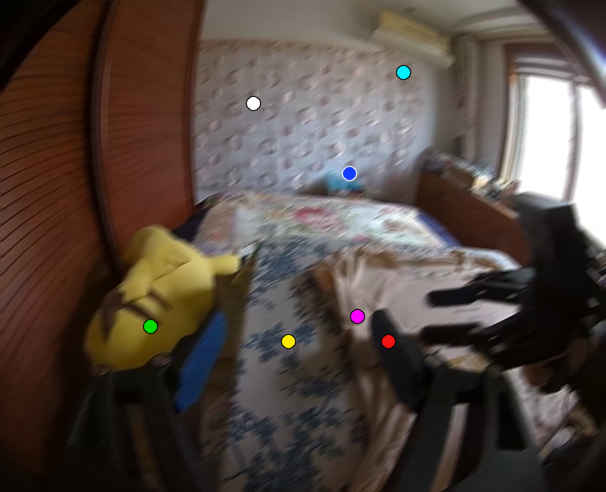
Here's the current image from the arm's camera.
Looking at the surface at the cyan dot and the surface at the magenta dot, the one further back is the surface at the cyan dot.
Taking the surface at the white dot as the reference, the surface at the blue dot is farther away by 41.0 centimeters.
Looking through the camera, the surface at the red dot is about 8.9 centimeters away.
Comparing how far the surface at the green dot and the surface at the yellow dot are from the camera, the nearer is the surface at the yellow dot.
